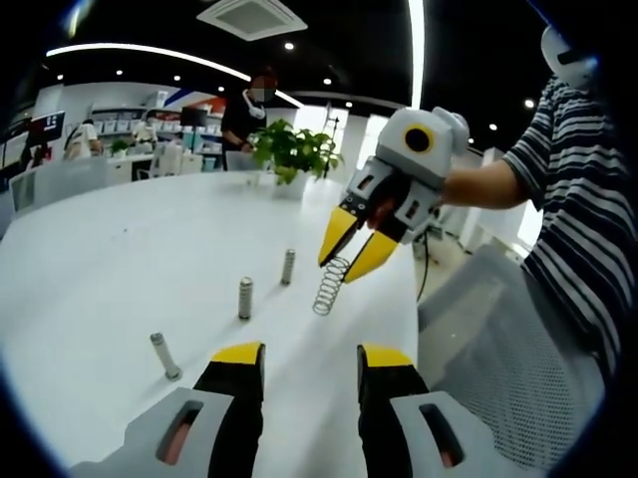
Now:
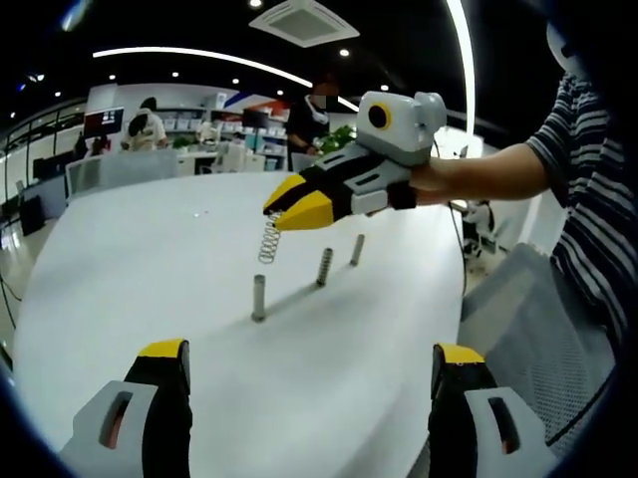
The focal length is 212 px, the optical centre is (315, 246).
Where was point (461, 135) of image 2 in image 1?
hidden
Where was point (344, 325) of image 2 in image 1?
[276, 372]
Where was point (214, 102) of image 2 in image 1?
[155, 100]
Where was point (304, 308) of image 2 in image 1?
hidden
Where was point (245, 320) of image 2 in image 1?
[161, 377]
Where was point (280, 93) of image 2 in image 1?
[221, 89]
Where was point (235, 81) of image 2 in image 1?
[177, 78]
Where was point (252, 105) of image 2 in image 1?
[192, 102]
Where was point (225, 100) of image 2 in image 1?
[166, 98]
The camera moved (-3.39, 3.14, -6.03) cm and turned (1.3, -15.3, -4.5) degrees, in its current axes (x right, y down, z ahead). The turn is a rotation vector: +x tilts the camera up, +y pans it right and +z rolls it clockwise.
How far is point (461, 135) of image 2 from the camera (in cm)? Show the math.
Match in image 1: hidden, so can't triangulate
Depth by eye ≈ 336.7 cm
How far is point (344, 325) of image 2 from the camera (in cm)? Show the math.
Match in image 1: (276, 372)
Lens distortion: too large to triangulate
Depth by eye ≈ 24.0 cm
